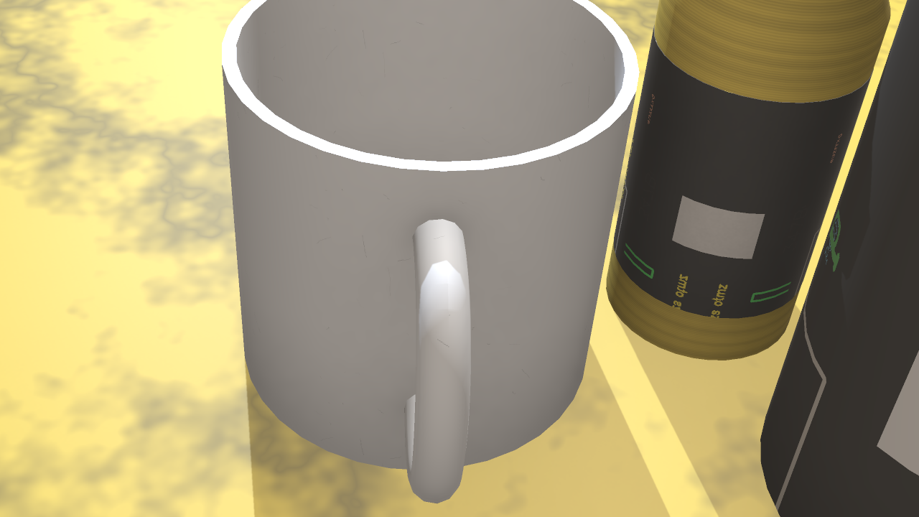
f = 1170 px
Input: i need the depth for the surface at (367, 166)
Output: 9 inches.
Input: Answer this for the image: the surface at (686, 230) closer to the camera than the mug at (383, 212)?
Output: Nope.
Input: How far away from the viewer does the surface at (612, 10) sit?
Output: 18 inches.
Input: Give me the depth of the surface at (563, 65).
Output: 11 inches.
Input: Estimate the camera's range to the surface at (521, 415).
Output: 11 inches.
